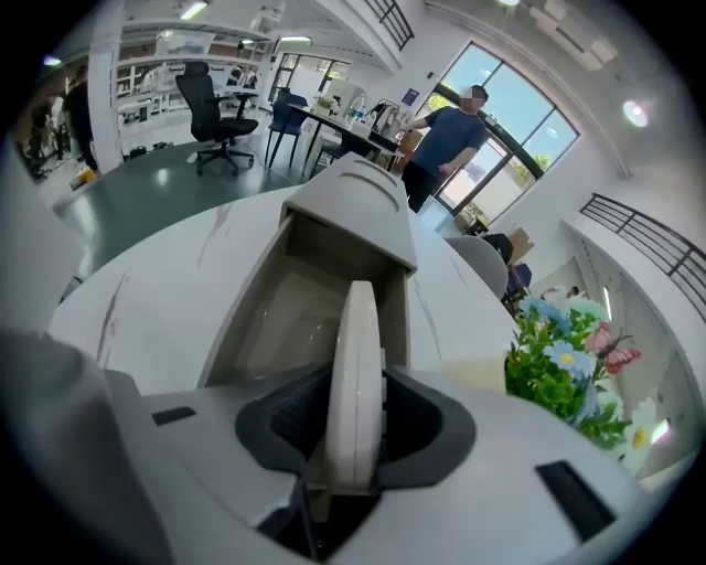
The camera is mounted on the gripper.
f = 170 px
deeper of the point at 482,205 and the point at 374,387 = the point at 482,205
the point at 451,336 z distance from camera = 214 millimetres
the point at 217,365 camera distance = 61 millimetres
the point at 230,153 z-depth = 1199 millimetres
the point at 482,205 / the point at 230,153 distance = 5002 millimetres
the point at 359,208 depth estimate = 149 millimetres
